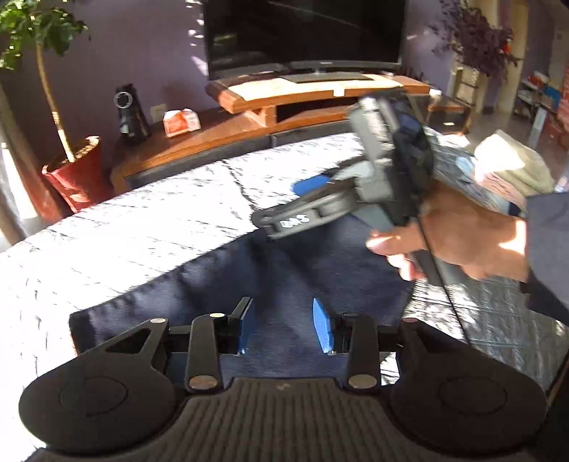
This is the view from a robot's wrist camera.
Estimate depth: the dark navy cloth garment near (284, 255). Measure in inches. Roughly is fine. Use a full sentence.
Measured from the camera, the dark navy cloth garment near (284, 255) is 13 in away.

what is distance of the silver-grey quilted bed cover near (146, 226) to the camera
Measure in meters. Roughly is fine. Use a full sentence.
In this image, the depth of the silver-grey quilted bed cover near (146, 226) is roughly 0.38 m.

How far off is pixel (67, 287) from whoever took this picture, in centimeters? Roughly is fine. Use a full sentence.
Seen from the camera, pixel (67, 287) lies at a depth of 29 cm.

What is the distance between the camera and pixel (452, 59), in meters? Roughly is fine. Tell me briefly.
The z-distance from the camera to pixel (452, 59) is 1.61 m.

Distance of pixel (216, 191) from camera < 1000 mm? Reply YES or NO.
YES

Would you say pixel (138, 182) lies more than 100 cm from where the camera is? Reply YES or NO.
NO

